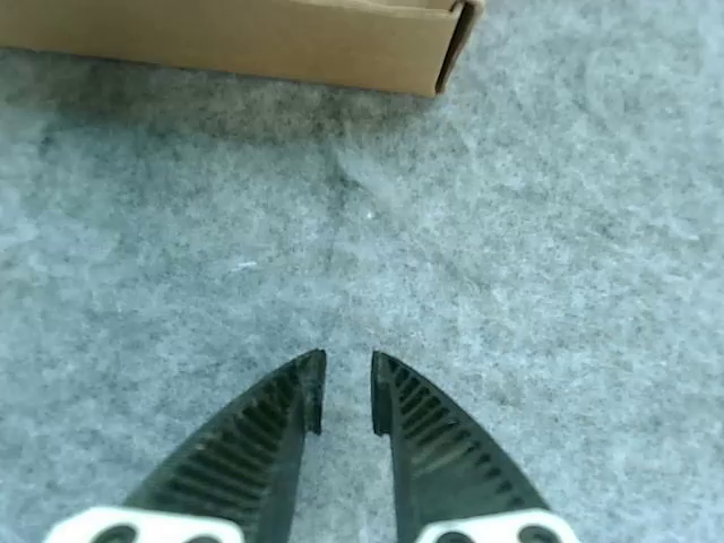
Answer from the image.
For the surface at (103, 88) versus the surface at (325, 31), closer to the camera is the surface at (325, 31).
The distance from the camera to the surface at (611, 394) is 14.1 centimetres.
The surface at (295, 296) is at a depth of 14.1 centimetres.
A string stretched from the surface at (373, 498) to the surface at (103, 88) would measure 13.9 centimetres.
